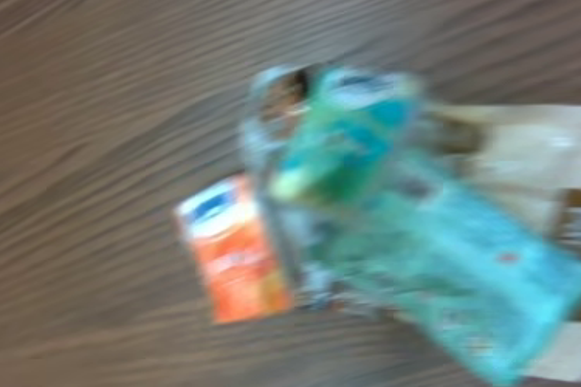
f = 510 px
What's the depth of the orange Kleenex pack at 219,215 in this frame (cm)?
About 26.5 centimetres
